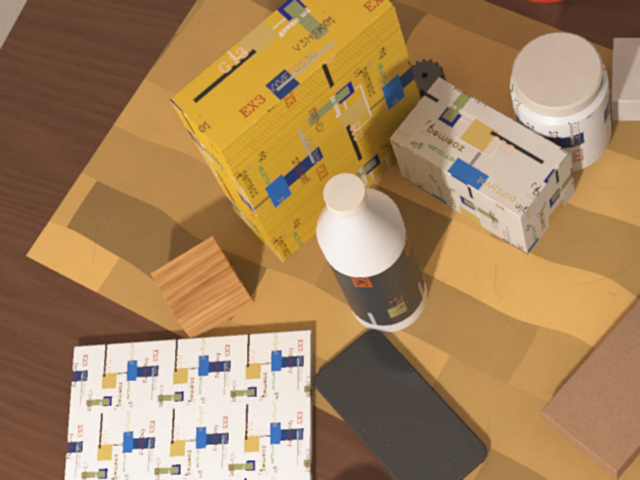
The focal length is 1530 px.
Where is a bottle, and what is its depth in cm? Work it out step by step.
Pixel: (370, 254)
Endpoints: (332, 269), (407, 234)
Span in pixels = √((407 - 332)² + (269 - 234)²) = 83 px
True span ≈ 6.2 cm
Depth = focal length · true span / span in pixels = 1530 · 6.2 / 83 = 114.3 cm
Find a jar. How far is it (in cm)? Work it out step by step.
Pixel: (563, 95)
Endpoints: (556, 32), (563, 148)
Span in pixels = √((563 - 556)² + (148 - 32)²) = 116 px
True span ≈ 9.2 cm
Depth = focal length · true span / span in pixels = 1530 · 9.2 / 116 = 121.3 cm
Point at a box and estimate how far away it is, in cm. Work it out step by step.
Pixel: (484, 164)
Endpoints: (407, 116), (559, 210)
Span in pixels = √((559 - 407)² + (210 - 116)²) = 179 px
True span ≈ 14.6 cm
Depth = focal length · true span / span in pixels = 1530 · 14.6 / 179 = 124.8 cm
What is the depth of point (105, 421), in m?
1.257
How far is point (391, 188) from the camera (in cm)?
130.2
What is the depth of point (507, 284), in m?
1.246
